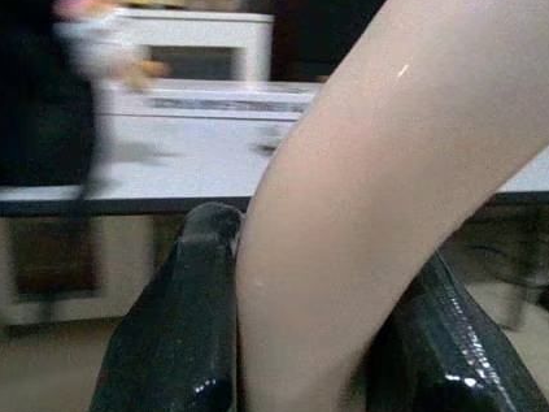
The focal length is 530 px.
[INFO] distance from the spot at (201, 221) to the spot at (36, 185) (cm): 51.8
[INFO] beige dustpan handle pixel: (377, 167)
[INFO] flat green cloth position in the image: no flat green cloth in this image
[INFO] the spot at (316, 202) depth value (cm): 6.1
